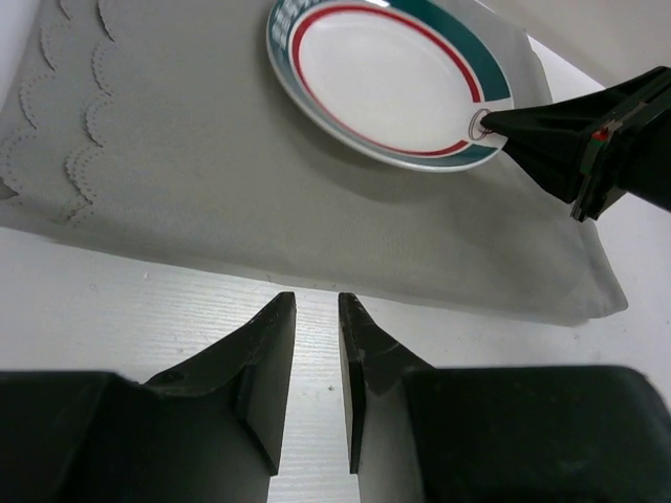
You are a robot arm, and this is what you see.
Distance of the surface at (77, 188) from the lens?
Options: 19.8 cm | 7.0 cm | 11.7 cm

19.8 cm

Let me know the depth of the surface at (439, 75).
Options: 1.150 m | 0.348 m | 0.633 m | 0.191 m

0.348 m

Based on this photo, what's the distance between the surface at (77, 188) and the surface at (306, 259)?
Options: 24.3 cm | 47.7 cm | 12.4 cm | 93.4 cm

12.4 cm

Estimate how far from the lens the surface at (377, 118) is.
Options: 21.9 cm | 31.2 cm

31.2 cm

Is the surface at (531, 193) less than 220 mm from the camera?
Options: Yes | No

No

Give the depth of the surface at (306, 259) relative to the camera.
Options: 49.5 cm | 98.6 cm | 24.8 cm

24.8 cm

